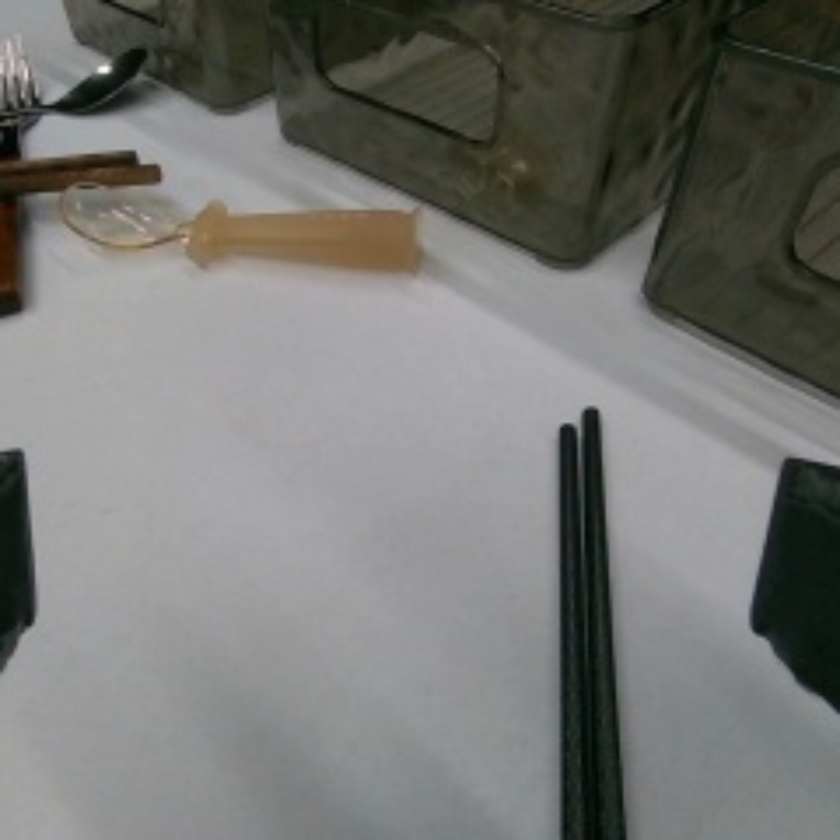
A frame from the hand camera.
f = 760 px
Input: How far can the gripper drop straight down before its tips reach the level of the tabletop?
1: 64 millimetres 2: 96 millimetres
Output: 1
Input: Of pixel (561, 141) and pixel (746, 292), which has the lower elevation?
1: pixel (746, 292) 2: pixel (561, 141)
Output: 1
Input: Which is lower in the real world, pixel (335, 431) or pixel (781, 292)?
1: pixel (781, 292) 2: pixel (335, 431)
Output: 2
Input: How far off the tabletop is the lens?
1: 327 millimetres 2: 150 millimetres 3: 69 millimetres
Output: 2
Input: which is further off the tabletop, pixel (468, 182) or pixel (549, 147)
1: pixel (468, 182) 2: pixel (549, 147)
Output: 2
